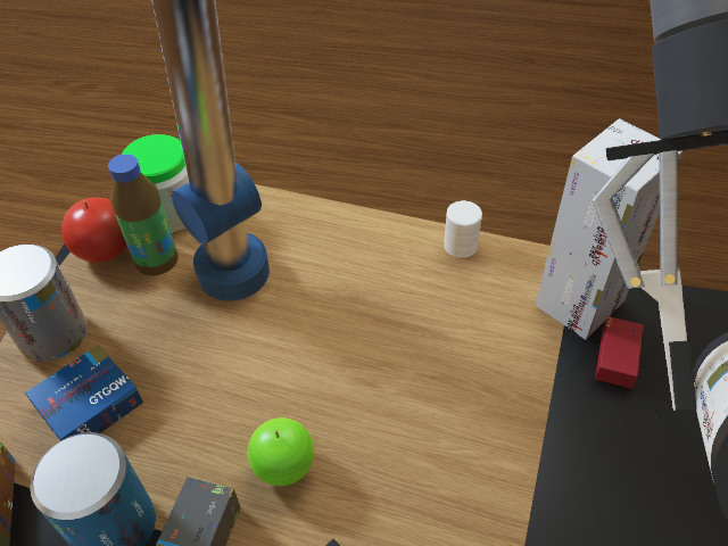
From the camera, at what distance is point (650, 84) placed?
8.633ft

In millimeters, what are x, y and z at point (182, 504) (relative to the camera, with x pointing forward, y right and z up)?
(636, -156, -199)

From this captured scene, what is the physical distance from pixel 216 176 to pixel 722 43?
495mm

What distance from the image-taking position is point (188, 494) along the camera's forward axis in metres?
0.642

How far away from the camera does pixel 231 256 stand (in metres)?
0.800

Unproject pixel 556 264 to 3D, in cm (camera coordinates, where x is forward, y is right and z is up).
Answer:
(75.4, 19.6, 0.9)

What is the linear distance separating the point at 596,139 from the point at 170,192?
0.472 meters

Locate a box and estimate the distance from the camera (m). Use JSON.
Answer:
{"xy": [580, 238], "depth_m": 0.707}

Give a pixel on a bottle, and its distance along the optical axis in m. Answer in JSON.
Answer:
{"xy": [141, 217], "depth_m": 0.792}

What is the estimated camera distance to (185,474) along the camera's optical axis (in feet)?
2.289

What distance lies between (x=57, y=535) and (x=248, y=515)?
0.171m

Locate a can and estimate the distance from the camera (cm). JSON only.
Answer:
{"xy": [92, 493], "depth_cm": 57.1}

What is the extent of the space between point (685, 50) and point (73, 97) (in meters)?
2.675

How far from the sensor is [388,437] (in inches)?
28.29

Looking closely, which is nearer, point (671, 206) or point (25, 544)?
point (671, 206)

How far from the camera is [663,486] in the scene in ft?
2.233

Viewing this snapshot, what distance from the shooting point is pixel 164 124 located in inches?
100.12

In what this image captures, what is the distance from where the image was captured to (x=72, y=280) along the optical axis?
859mm

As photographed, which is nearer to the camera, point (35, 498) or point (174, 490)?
point (35, 498)

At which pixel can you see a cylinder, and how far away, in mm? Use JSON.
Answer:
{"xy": [462, 229], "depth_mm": 831}

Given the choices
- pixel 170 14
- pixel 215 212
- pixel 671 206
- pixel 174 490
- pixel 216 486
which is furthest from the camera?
pixel 215 212
